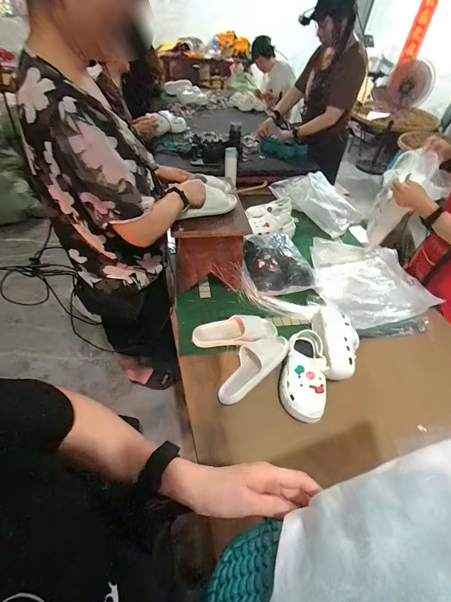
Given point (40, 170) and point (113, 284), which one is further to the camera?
point (113, 284)

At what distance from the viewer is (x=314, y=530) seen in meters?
0.232

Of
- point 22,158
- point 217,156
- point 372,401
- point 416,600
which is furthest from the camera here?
point 22,158

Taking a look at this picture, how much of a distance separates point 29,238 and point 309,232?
5.985ft

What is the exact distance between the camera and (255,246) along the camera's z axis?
1.034m

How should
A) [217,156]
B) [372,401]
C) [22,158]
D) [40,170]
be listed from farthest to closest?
[22,158]
[217,156]
[372,401]
[40,170]

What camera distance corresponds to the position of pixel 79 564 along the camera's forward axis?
27.6 cm

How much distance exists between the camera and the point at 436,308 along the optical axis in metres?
0.976

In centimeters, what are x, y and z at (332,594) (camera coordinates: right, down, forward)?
(7.0, 19.1, 18.6)

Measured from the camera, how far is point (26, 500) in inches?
11.54

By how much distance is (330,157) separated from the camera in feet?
5.267

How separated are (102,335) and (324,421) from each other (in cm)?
115.4

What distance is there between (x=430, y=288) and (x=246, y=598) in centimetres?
111.9

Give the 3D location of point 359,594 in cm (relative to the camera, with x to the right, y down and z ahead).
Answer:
(8.5, 18.6, 18.1)

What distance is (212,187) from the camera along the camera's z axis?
0.933 meters

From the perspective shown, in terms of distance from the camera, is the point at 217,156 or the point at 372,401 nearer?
the point at 372,401

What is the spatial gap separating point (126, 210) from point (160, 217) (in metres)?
0.086

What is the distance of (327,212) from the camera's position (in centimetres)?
131.7

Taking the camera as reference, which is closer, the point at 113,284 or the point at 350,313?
the point at 113,284

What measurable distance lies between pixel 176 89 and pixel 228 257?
1930 millimetres

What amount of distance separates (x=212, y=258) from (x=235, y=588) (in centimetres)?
82.2

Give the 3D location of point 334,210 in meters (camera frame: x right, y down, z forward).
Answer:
(0.507, -0.422, 1.330)

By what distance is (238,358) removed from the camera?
0.830 meters
